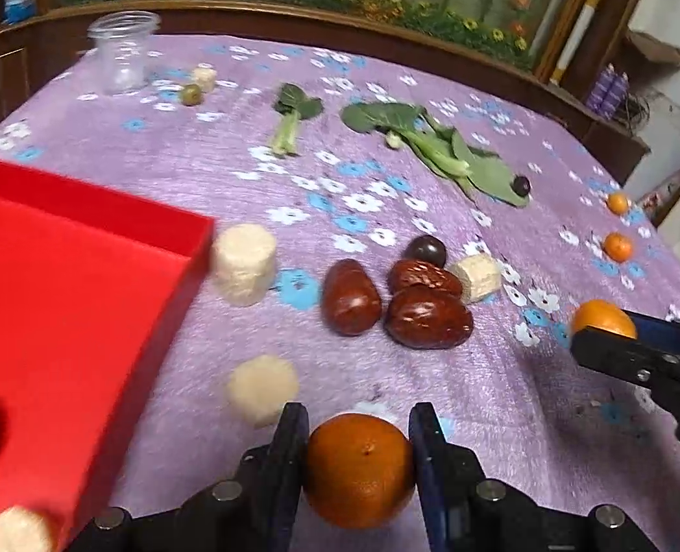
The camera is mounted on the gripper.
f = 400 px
Q1. The red tray at x=36, y=290 and the orange mandarin at x=359, y=470: which one is nearer to the camera?
A1. orange mandarin

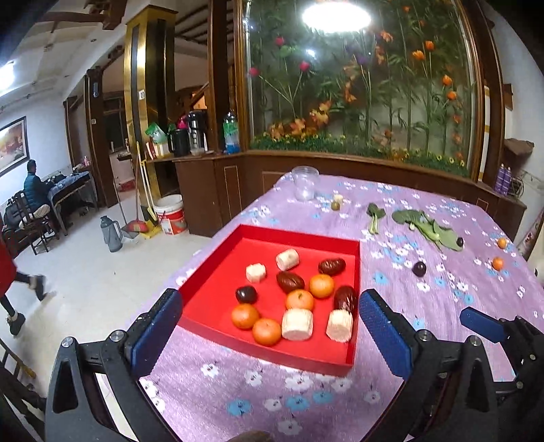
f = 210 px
Q2. The bucket at x=170, y=214 and the red tray at x=218, y=258: which one is nearer to the camera?
A2. red tray

